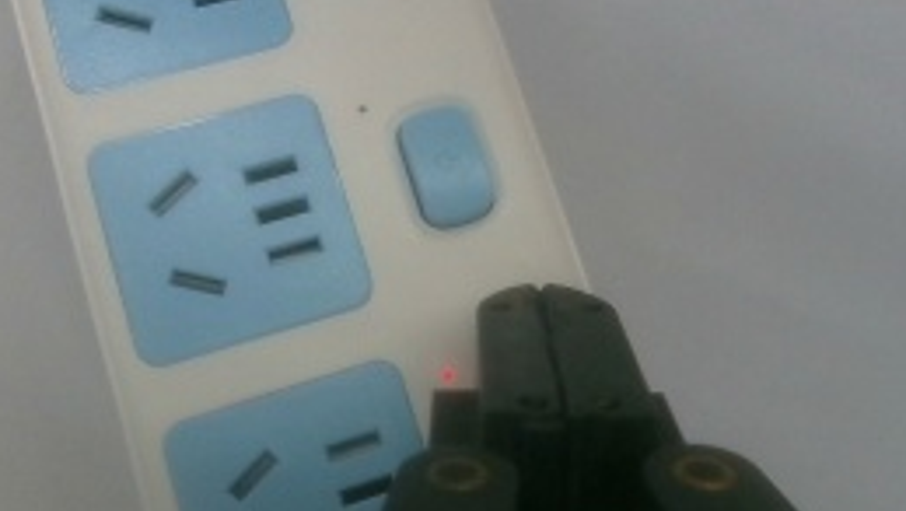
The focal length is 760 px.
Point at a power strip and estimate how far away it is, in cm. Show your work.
Position in the image: (309, 197)
Edges: (78, 250), (531, 128)
Size in pixels = sqrt((531 - 78)**2 + (250 - 128)**2) = 469 px
Physical size ~ 6.7 cm
Distance = focal length * physical size / size in pixels = 760 * 6.7 / 469 = 10.9 cm
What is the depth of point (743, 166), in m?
0.150
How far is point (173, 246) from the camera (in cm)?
10.7
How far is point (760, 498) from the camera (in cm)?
6.8
